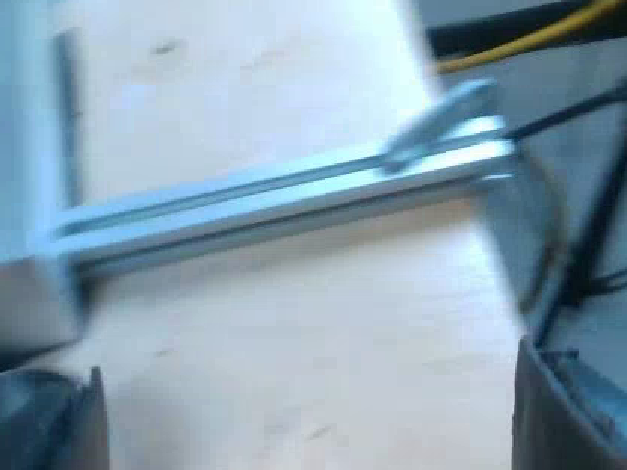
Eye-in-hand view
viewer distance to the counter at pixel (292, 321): 48.5 centimetres
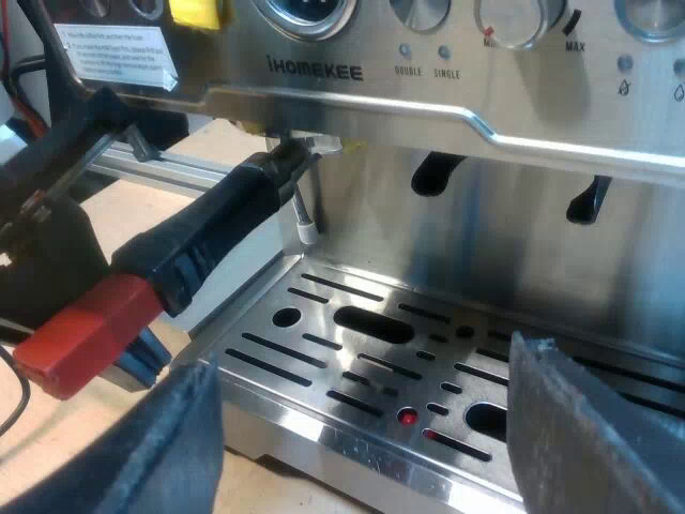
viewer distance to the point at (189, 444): 9.6 centimetres
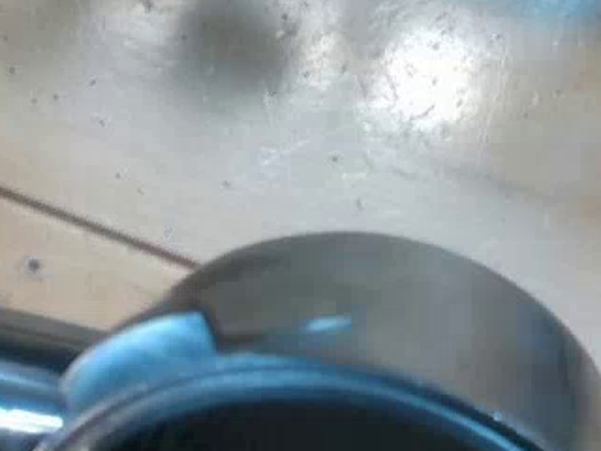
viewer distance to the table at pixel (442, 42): 24.8 centimetres
